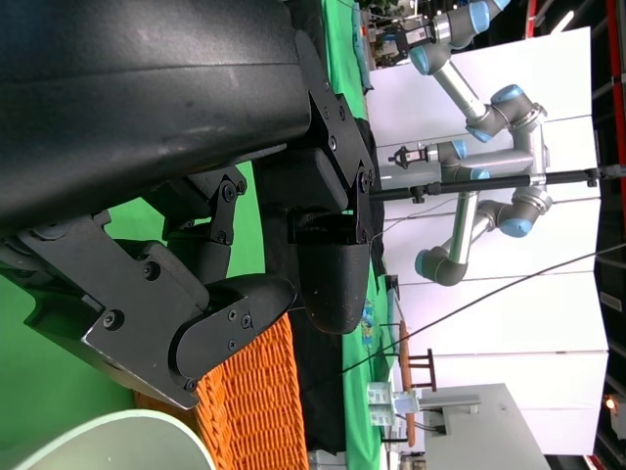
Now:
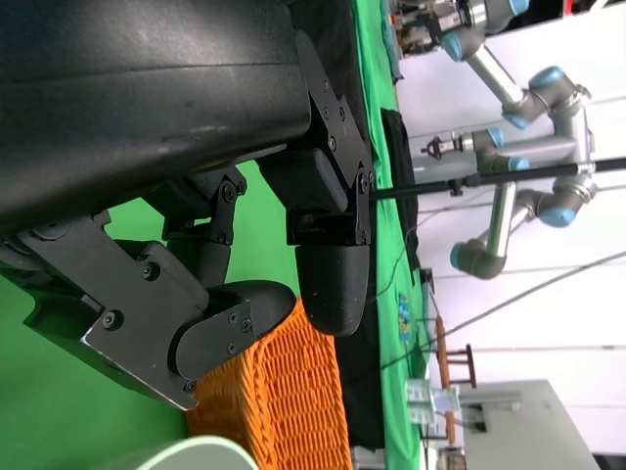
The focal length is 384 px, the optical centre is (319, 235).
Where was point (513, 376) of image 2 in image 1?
[473, 381]
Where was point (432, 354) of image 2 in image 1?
[395, 358]
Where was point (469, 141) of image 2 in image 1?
[434, 152]
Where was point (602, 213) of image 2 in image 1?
[556, 225]
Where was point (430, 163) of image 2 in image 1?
[397, 171]
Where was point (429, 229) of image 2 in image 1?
[395, 236]
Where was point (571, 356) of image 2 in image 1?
[527, 361]
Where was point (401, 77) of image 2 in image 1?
[371, 88]
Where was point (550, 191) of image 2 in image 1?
[509, 202]
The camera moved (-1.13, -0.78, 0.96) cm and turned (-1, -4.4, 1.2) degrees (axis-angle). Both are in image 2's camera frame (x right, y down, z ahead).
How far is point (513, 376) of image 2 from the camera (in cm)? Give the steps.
In image 1: (473, 381)
Lens distortion: small
Corrected for the turn = (473, 381) rotated by (1, 4.4, -1.2) degrees = (510, 375)
Disparity in x = 510 - 513 = -3 px, too small to triangulate
Estimated depth ≈ 189.1 cm
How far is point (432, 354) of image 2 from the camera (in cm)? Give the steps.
In image 1: (395, 358)
Lens distortion: small
Corrected for the turn = (395, 358) rotated by (1, 4.4, -1.2) degrees = (428, 351)
Disparity in x = 428 - 432 = -4 px, too small to triangulate
Estimated depth ≈ 118.4 cm
